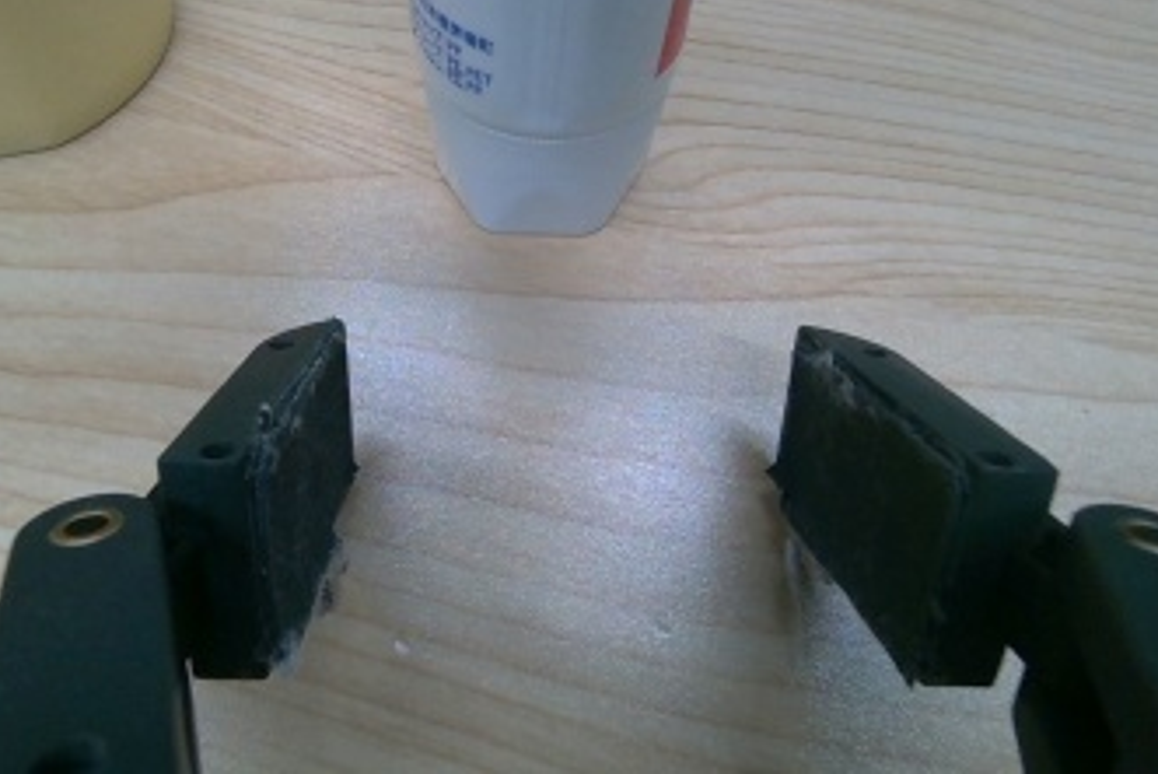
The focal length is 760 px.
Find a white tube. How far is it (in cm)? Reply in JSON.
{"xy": [551, 12], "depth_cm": 8.8}
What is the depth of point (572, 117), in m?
0.101
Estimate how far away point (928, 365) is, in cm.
11.7
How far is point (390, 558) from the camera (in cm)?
10.2
